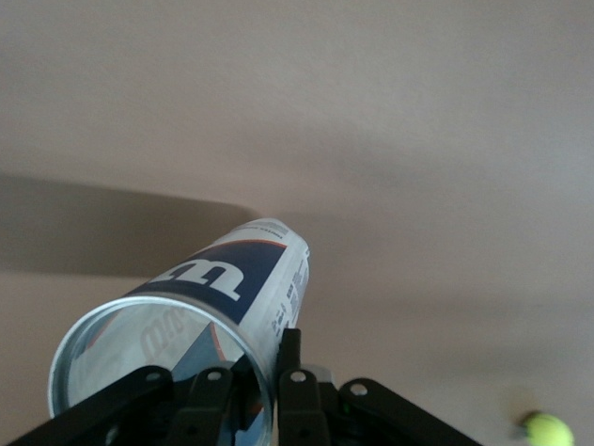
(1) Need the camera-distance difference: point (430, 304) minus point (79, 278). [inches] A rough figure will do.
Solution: ~6 inches
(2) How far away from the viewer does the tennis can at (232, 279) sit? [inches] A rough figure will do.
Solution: ~6 inches
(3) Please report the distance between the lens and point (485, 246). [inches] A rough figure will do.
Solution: ~18 inches
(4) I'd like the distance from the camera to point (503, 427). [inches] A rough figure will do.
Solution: ~25 inches
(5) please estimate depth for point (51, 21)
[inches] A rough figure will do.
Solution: ~9 inches
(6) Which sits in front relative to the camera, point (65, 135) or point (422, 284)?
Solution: Point (65, 135)
